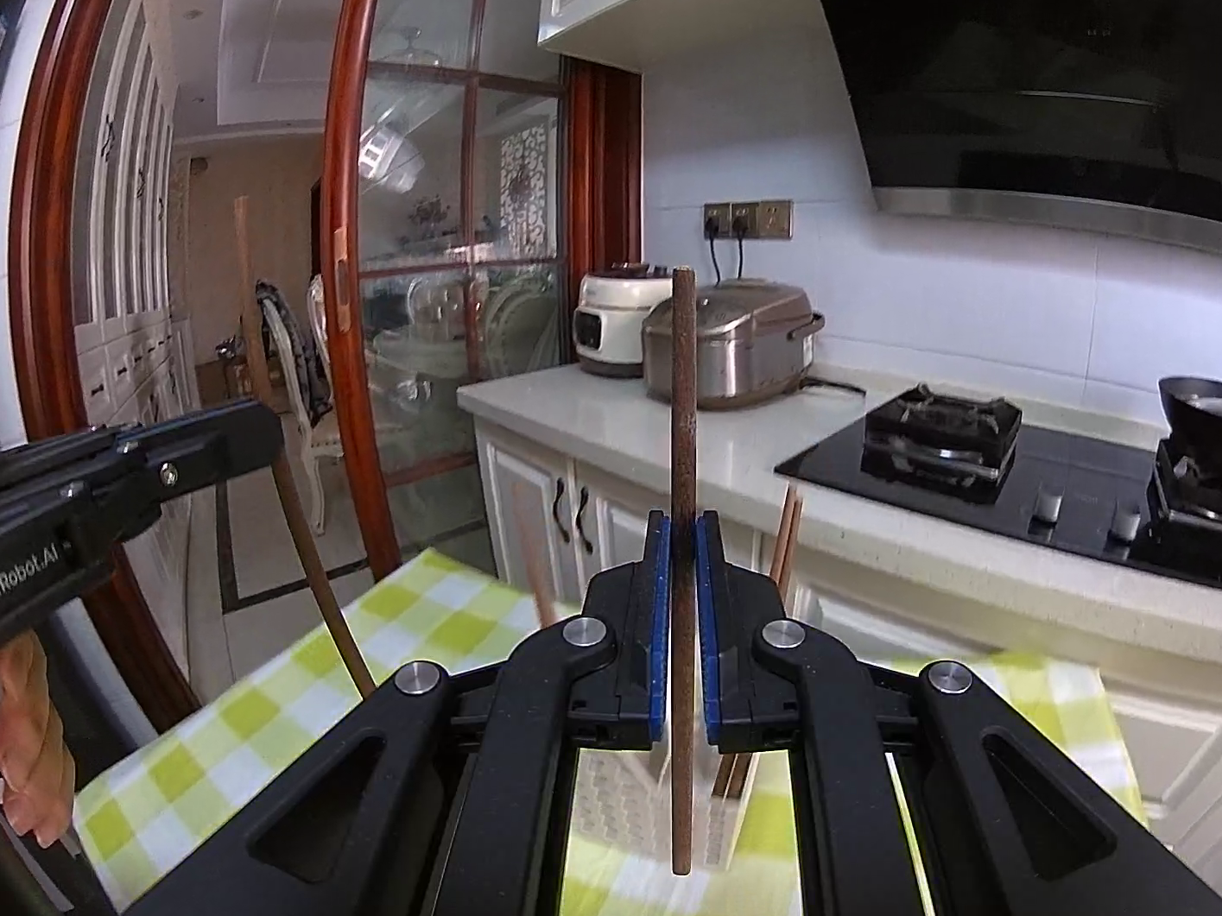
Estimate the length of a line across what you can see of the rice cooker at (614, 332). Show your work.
True span ≈ 25.9 cm
Endpoints: (604, 375), (632, 264)
Apparent span = √((632 - 604)² + (375 - 264)²) = 114 px
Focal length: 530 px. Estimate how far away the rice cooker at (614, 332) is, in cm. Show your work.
Distance = focal length · true span / apparent span = 530 · 25.9 / 114 = 120.4 cm
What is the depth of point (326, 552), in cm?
183.1
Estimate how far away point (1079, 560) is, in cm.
41.0
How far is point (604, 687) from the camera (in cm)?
7.0
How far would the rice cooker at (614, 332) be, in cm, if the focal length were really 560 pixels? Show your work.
Distance = focal length · true span / apparent span = 560 · 25.9 / 114 = 127.2 cm
